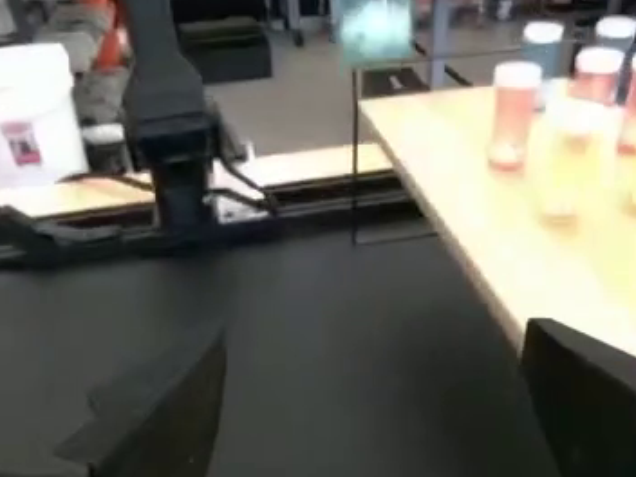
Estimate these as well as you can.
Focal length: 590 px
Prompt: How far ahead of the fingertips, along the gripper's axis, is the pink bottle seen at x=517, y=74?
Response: Roughly 0.271 meters.

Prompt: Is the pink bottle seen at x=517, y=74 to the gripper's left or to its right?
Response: Right.

